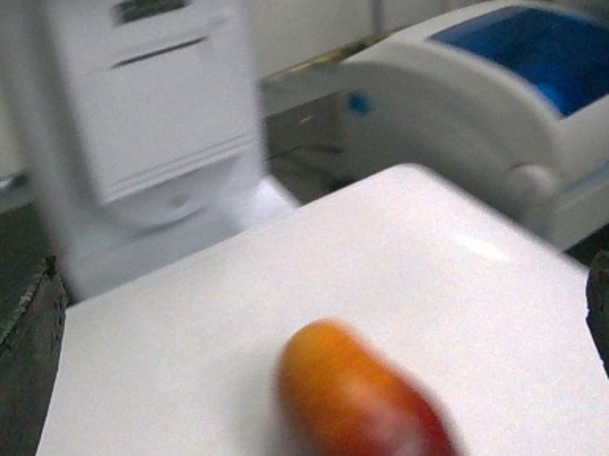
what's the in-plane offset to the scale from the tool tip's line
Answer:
The move is 4.9 cm left and 21.3 cm down.
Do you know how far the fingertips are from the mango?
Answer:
Something like 18.3 cm.
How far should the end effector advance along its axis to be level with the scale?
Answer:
I'd say 15.1 cm.
